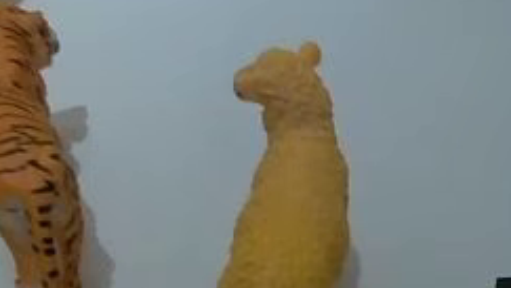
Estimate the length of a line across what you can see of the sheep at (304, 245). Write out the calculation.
Physical span ≈ 2.8 cm
Endpoints: (231, 239), (350, 250)
Apparent span = √((350 − 231)² + (250 − 239)²) = 120 px
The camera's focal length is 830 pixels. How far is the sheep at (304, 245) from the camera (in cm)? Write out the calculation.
Distance = focal length × physical span ÷ apparent span = 830 × 2.8 ÷ 120 = 19.4 cm
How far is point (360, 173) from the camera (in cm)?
29.0
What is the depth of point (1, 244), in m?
0.251
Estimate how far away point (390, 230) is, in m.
0.270
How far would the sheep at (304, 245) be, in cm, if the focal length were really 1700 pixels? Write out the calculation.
Distance = focal length × physical span ÷ apparent span = 1700 × 2.8 ÷ 120 = 39.7 cm
